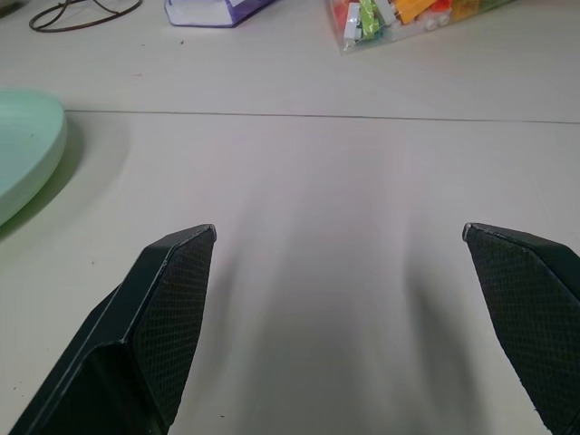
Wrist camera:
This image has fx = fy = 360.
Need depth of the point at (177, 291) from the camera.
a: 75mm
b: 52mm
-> a: 75mm
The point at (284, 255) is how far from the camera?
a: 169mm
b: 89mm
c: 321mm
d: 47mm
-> a: 169mm
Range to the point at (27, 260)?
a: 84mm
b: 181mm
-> b: 181mm
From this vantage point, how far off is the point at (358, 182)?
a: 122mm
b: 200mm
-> b: 200mm
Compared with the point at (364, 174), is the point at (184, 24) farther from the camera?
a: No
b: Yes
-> b: Yes
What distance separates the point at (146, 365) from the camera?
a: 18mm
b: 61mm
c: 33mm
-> b: 61mm
